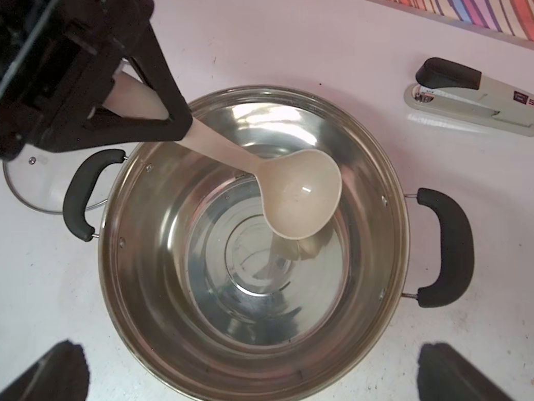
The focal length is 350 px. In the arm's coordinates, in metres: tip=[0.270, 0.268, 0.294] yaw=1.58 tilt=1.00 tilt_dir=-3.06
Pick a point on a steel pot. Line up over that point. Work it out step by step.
Steel pot: pixel (251, 398)
Spot straight below the gripper: (286, 377)
Gap right in the picture ≈ -0.025 m
Gap up in the picture ≈ -0.013 m
Picture right, in the arm's axes = (cos(yaw), sin(yaw)) = (cos(1.58), sin(1.58)) = (-0.009, 1.000)
Picture up, in the arm's axes = (-sin(yaw), cos(yaw)) = (-1.000, -0.009)
Move = gap right × picture right + gap up × picture up = -0.025 × (-0.009, 1.000) + (-0.013) × (-1.000, -0.009) = (0.013, -0.025) m
New position = tip + move = (0.270, 0.268) + (0.013, -0.025) = (0.283, 0.243) m
Distance to move = √(0.013² + (-0.025)²) = 0.028 m
Lined up to begin with (within 0.02 m)? 0.028 ≥ 0.02, so no
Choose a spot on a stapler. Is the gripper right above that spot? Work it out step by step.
Stapler: pixel (476, 99)
Spot straight below the gripper: (286, 377)
Gap right in the picture ≈ 0.230 m
Gap up in the picture ≈ 0.270 m
Picture right, in the arm's axes = (cos(yaw), sin(yaw)) = (cos(1.58), sin(1.58)) = (-0.009, 1.000)
Picture up, in the arm's axes = (-sin(yaw), cos(yaw)) = (-1.000, -0.009)
Move = gap right × picture right + gap up × picture up = 0.230 × (-0.009, 1.000) + 0.270 × (-1.000, -0.009) = (-0.272, 0.228) m
New position = tip + move = (0.270, 0.268) + (-0.272, 0.228) = (-0.002, 0.496) m
Distance to move = √((-0.272)² + 0.228²) = 0.355 m
Lined up (within 0.02 m)? 0.355 ≥ 0.02, so no
